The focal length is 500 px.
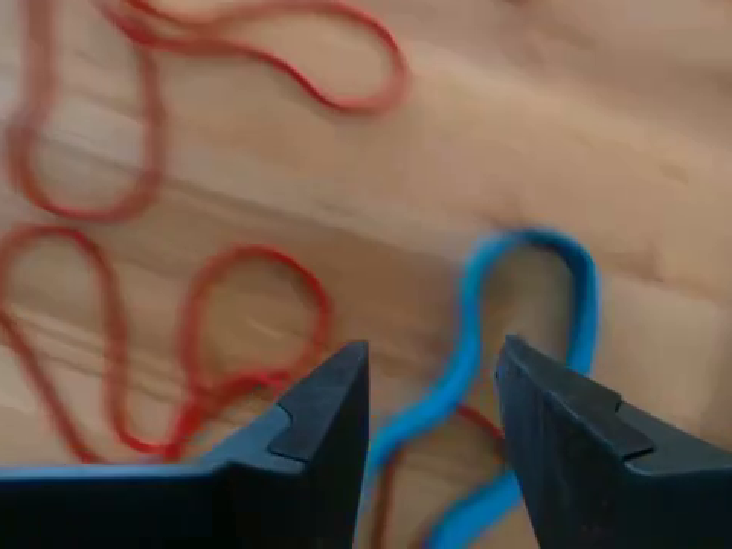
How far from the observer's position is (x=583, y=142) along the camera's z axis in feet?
0.485

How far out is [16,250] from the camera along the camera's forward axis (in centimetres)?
14.3

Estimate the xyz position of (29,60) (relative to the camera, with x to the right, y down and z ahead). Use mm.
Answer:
(-93, -60, 141)

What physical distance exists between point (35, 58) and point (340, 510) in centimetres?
14.6

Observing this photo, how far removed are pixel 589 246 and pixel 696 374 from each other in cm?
5.4

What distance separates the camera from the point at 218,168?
0.144 m

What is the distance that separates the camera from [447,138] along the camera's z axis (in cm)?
14.6

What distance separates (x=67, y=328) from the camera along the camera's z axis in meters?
0.144

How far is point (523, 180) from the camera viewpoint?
0.484 ft

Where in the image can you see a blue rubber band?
(584, 314)

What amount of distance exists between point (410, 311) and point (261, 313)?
4.4cm

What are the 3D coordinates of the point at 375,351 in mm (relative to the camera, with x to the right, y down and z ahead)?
(3, 23, 148)

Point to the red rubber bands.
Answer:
(113,325)

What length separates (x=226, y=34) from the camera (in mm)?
143

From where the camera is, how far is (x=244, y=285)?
14.5 centimetres

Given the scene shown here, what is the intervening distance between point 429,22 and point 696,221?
0.339ft
